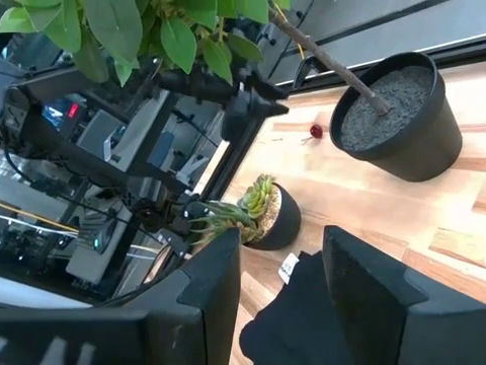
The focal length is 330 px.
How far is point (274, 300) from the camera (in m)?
0.432
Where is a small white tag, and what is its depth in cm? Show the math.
Pixel: (291, 262)
Edges: (282, 278), (293, 254)
Size in the image = √((293 - 282)² + (278 - 254)²) = 26 px
Actual size ≈ 3.6 cm
Depth = focal length · actual size / size in the image = 330 · 3.6 / 26 = 45.7 cm
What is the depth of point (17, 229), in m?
3.137
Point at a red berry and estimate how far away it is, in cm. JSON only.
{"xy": [315, 130], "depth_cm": 56.3}
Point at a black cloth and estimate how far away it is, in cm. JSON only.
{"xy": [293, 335], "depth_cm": 37.2}
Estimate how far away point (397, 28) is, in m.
2.056
